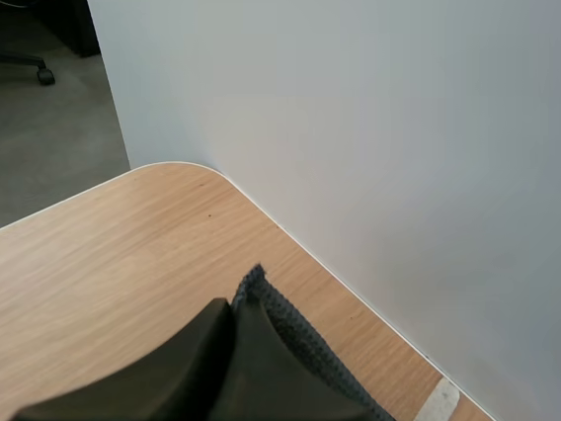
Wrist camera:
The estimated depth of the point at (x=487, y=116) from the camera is 0.109 meters.
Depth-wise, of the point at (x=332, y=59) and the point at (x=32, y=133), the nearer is the point at (x=332, y=59).
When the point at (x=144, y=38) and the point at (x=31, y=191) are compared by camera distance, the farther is the point at (x=31, y=191).
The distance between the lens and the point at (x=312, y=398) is 0.061 meters.
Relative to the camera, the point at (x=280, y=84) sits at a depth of 0.165 meters.
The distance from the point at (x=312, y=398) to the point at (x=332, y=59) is 0.115 meters.
